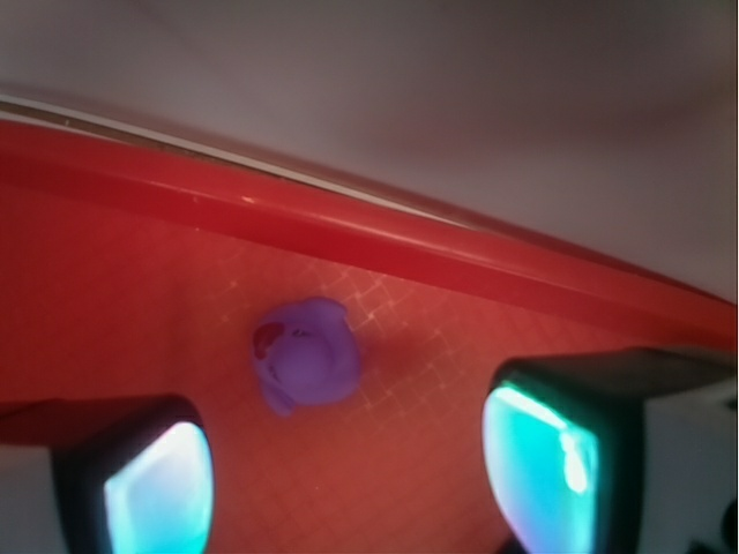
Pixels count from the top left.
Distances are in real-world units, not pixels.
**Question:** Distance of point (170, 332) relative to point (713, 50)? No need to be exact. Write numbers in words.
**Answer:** eleven inches

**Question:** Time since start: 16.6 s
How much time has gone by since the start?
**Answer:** 16.6 seconds

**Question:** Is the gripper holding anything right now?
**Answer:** No, the gripper isn't holding anything.

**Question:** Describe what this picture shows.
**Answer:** A small purple toy that looks like a duck sits on a red surface with a raised red edge, with two glowing blue-green gripper fingertips in the foreground.

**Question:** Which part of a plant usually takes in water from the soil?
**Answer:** The roots usually take in water from the soil.

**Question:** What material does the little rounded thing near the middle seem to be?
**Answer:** It seems to be made of rubber or soft plastic.

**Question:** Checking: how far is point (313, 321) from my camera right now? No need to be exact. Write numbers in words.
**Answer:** six inches

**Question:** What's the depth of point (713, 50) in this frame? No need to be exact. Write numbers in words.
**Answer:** six inches

